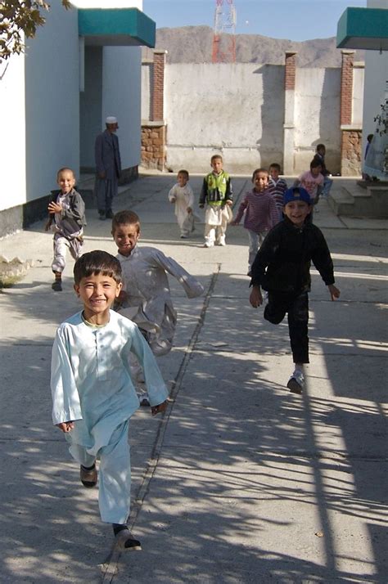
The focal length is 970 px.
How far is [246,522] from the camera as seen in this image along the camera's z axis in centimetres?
455

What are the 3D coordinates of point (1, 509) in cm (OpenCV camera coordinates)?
(-92, 104, 463)

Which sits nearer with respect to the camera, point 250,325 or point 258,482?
point 258,482

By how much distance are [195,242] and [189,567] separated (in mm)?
10470

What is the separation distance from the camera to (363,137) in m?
25.8

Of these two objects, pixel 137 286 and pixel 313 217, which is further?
pixel 313 217

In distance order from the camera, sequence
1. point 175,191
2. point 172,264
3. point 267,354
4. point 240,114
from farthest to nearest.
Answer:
point 240,114 > point 175,191 > point 267,354 > point 172,264

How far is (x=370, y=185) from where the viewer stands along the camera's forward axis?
2039 centimetres

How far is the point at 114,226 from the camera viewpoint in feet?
19.6

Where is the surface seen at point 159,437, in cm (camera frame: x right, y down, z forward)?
(-21, 86, 575)

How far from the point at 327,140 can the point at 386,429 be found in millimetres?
28617

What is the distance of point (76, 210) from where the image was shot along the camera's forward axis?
10.3m

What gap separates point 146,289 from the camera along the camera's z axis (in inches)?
246

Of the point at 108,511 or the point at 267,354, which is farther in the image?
the point at 267,354

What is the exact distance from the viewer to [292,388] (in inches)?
265

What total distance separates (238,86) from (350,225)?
1800 cm

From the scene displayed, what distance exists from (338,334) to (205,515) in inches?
165

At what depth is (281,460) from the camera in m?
5.42

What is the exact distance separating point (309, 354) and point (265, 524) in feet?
11.2

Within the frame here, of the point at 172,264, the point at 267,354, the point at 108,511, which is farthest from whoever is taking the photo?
the point at 267,354

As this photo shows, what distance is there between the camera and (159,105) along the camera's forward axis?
34281mm

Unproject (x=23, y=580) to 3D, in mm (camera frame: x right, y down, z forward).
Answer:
(-692, 1170, 3918)

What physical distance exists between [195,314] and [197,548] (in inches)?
202
